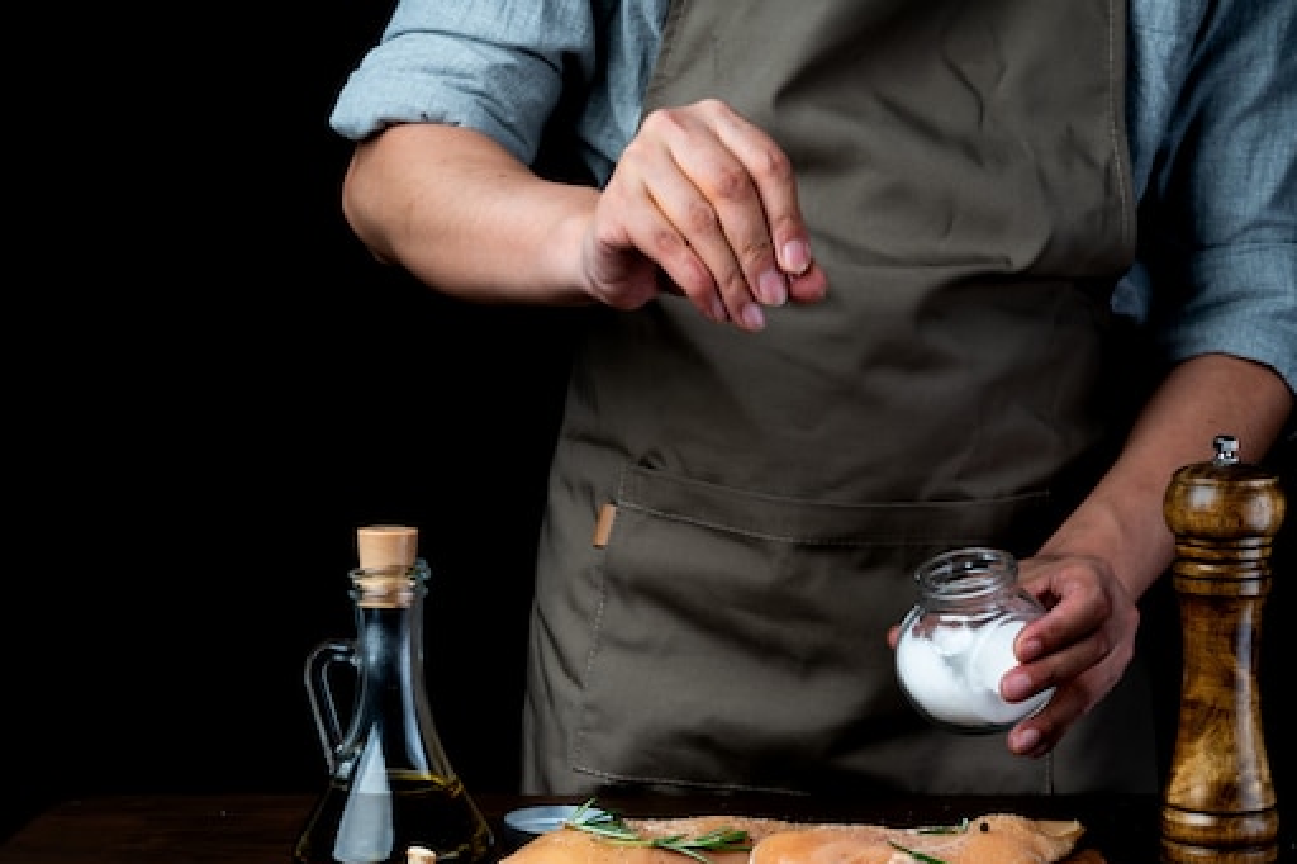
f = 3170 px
distance from the rosemary sprig located at <667, 842> to the raw chicken breast located at <903, 862> (cm): 12
depth to the rosemary sprig located at <667, 842> (cm): 155
the wooden pepper grinder depth (cm): 162
pixel <626, 353> camera distance (cm): 199
real distance pixel <685, 57> to the wooden pepper grinder located at <1222, 665> (cm): 58
range pixel <626, 353> to the glass jar located at <966, 639> (cm): 43
distance from pixel <953, 249> to pixel <629, 490> (cm): 25
pixel <685, 57> or the raw chicken breast located at <903, 862> in front: raw chicken breast located at <903, 862>
